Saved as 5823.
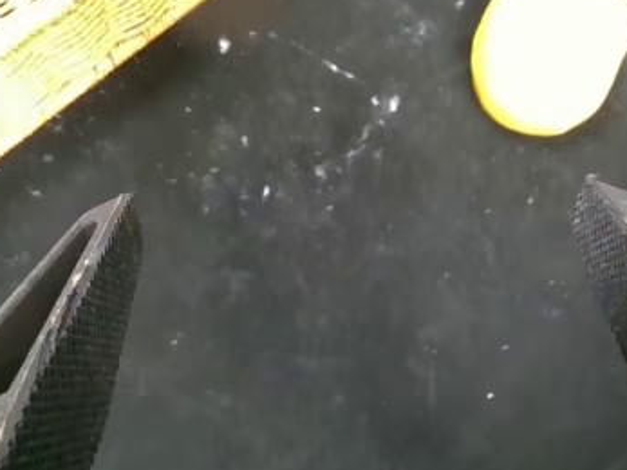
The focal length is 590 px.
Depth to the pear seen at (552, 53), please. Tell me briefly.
Roughly 258mm from the viewpoint.

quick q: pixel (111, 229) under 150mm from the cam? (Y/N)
Y

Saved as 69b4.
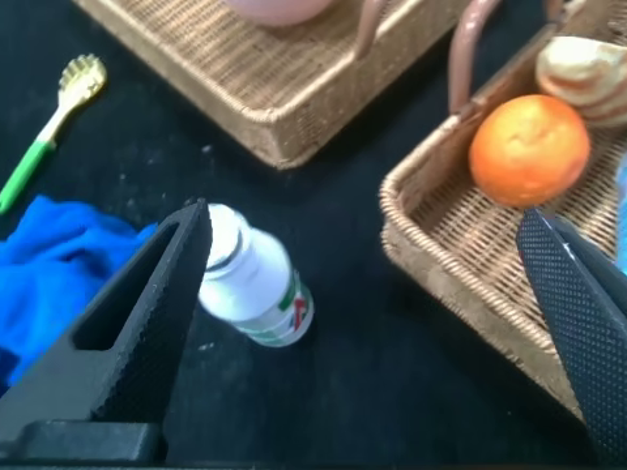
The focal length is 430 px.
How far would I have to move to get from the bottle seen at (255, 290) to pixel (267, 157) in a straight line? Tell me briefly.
approx 181mm

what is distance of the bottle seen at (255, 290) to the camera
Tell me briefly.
Estimated at 210mm.

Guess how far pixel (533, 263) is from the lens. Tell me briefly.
Around 112mm.

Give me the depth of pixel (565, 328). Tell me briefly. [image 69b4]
Around 96mm.

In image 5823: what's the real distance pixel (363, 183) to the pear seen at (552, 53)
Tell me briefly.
About 103mm apart.

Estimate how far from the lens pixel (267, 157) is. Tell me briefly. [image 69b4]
About 364mm from the camera.

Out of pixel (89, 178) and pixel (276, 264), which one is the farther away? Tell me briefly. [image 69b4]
Pixel (89, 178), I'd say.

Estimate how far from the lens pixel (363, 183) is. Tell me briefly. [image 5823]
Depth: 287mm.

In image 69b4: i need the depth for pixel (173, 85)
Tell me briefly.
Roughly 429mm.

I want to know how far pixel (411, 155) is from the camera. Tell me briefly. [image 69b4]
Looks like 271mm.

